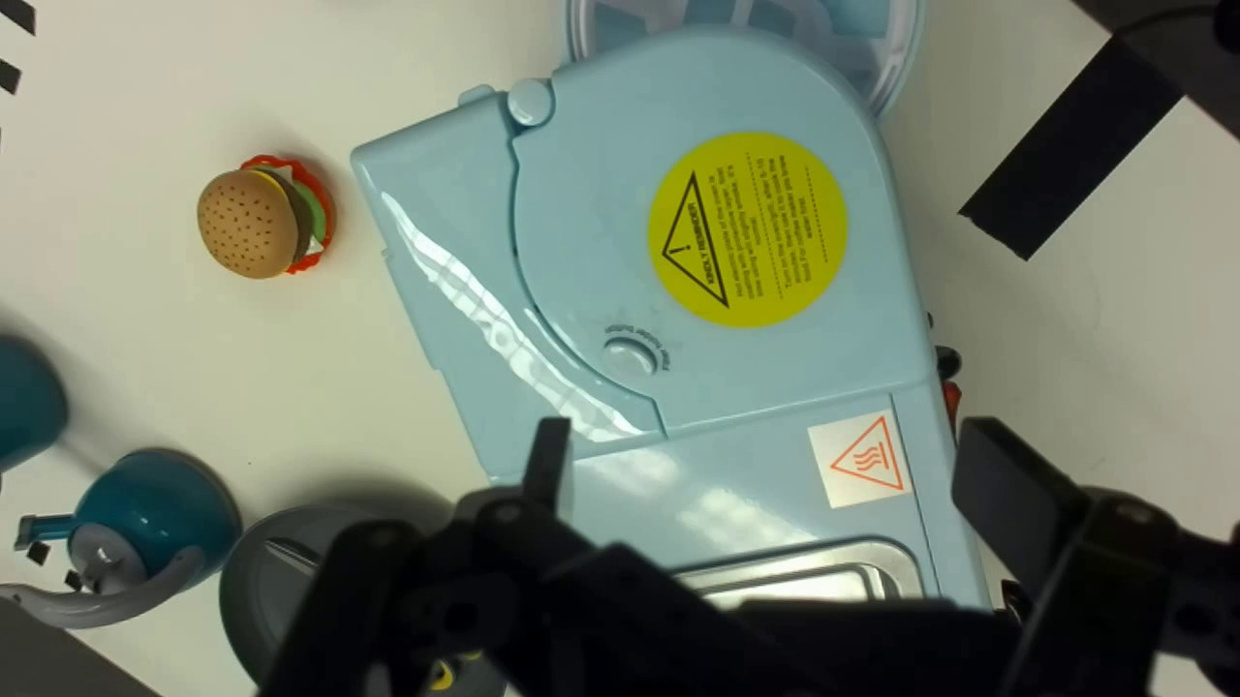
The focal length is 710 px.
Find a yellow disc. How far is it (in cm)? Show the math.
Position in the image: (747, 209)
Opposite edges: (649, 229), (846, 229)
Apparent span = 846 - 649 = 197 px
True span: about 6.5 cm
Depth = focal length * true span / apparent span = 710 * 6.5 / 197 = 23.4 cm
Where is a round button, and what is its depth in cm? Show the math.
Position in the image: (631, 356)
Opposite edges: (604, 348), (656, 365)
Apparent span = sqrt((656 - 604)^2 + (365 - 348)^2) = 55 px
True span: about 2.0 cm
Depth = focal length * true span / apparent span = 710 * 2.0 / 55 = 25.8 cm
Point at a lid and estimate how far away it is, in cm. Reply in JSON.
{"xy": [858, 32], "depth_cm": 23.8}
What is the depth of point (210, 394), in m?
0.577
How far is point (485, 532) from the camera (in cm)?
11.1
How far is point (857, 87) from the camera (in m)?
0.239
